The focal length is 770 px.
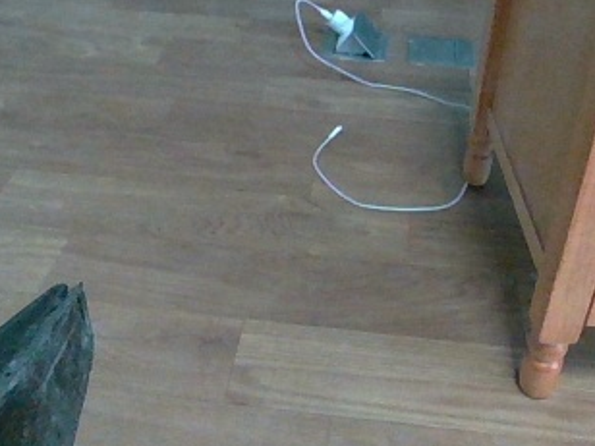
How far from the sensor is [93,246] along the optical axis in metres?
0.94

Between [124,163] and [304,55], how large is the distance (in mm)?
422

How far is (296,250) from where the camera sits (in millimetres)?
935

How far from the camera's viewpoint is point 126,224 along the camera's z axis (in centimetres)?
96.6

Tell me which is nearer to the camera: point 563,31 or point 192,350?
point 563,31

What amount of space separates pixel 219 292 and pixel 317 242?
14.3cm

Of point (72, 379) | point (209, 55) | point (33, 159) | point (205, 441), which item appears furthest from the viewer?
point (209, 55)

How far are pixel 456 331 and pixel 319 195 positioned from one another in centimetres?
27.7

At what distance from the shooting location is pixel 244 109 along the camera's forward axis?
3.886ft

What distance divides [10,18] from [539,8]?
105.7 centimetres

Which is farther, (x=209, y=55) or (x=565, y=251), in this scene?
(x=209, y=55)

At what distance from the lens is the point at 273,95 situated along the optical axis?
1219 millimetres

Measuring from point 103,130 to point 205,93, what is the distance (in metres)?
0.18

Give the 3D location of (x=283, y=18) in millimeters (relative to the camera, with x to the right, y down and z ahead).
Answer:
(-27, -393, 1455)

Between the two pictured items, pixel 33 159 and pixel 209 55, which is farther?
pixel 209 55

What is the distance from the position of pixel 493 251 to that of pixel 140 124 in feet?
1.79

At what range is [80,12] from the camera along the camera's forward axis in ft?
4.76

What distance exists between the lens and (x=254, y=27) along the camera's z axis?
142.0 cm

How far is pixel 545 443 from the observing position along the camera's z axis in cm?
72.3

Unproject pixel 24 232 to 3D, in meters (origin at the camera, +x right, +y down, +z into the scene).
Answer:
(-0.333, 0.010, 0.953)

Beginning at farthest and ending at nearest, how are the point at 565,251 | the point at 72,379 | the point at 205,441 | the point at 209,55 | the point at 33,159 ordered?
the point at 209,55 > the point at 33,159 > the point at 205,441 > the point at 565,251 > the point at 72,379

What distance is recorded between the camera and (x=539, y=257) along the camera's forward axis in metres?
0.72

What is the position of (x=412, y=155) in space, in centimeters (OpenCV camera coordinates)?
(16.5, -9.8, 109.9)
